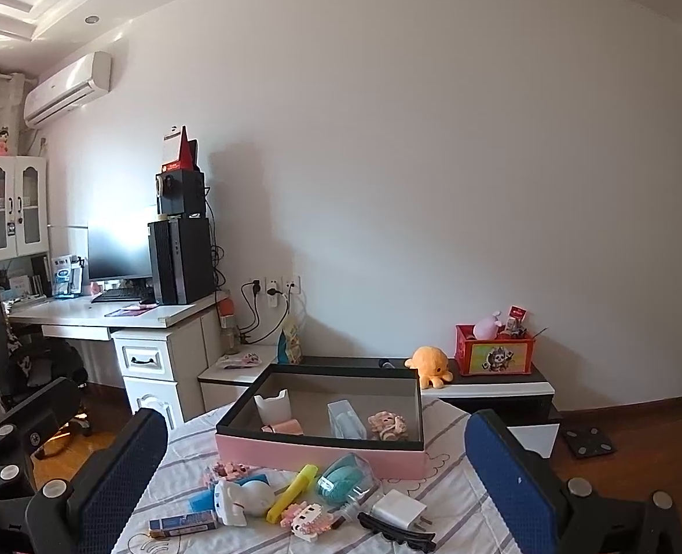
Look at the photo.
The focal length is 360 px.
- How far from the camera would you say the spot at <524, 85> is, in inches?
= 55.5
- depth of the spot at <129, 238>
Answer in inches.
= 63.1
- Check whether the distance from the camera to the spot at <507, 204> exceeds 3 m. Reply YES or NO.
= NO.
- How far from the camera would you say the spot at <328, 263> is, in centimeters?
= 164.5
